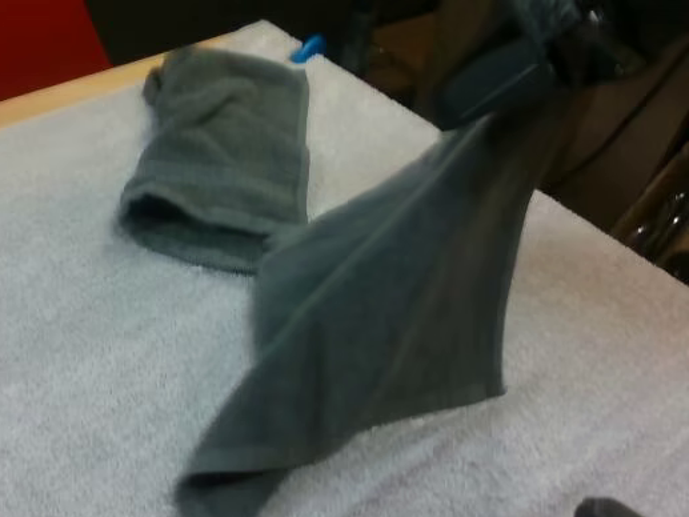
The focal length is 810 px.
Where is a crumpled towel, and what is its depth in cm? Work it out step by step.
Pixel: (221, 153)
Endpoints: (147, 144), (308, 177)
Span in the image = √((308 - 147)² + (177 - 144)²) = 164 px
Actual span ≈ 13.1 cm
Distance = focal length × actual span / span in the image = 810 × 13.1 / 164 = 64.7 cm
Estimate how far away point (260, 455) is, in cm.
46.5
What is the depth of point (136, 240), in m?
0.584
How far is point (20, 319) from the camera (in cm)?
52.3
